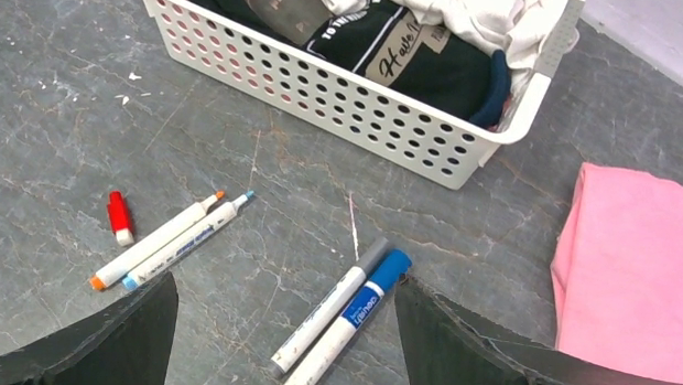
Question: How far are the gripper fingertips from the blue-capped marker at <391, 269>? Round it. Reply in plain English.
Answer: From the fingertips, the distance to the blue-capped marker at <391, 269> comes to 0.19 metres.

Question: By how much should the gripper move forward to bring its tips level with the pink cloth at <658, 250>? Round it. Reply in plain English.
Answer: Measured along the approach axis, the fingertips are short of the pink cloth at <658, 250> by 0.11 metres.

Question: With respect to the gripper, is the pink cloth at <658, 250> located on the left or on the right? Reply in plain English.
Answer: Relative to the end effector, the pink cloth at <658, 250> falls on the right.

